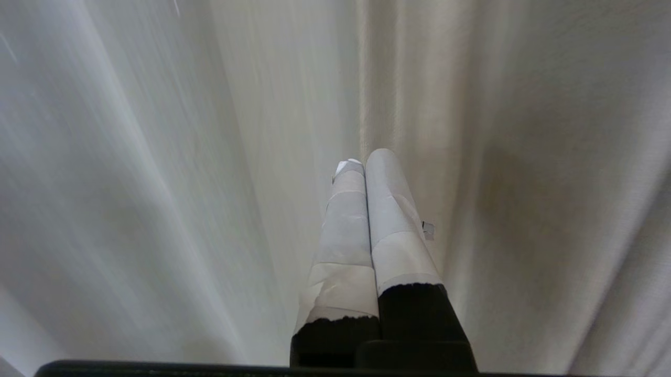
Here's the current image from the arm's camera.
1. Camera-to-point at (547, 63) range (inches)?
7.1
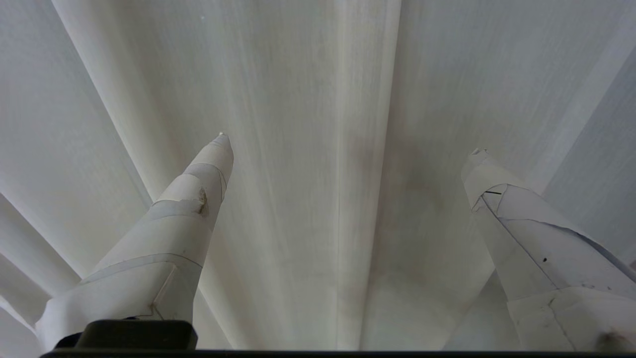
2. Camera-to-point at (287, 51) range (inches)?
6.5
